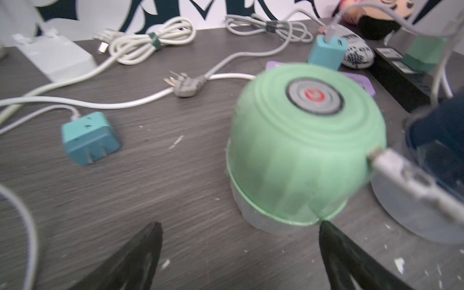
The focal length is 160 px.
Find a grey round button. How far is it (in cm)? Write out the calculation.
Pixel: (311, 95)
Edge pixels: (286, 90), (343, 103)
Size in the image = sqrt((343 - 286)**2 + (103 - 90)**2) = 58 px
Physical size ~ 2.8 cm
Depth = focal length * physical size / size in the image = 160 * 2.8 / 58 = 7.7 cm
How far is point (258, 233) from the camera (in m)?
0.14
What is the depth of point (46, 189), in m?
0.16
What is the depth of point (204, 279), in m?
0.12
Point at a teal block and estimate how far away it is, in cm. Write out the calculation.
Pixel: (327, 53)
Edge pixels: (312, 47), (344, 55)
Size in the image = sqrt((344 - 312)**2 + (55 - 47)**2) = 33 px
Physical size ~ 4.3 cm
Depth = focal length * physical size / size in the image = 160 * 4.3 / 33 = 20.8 cm
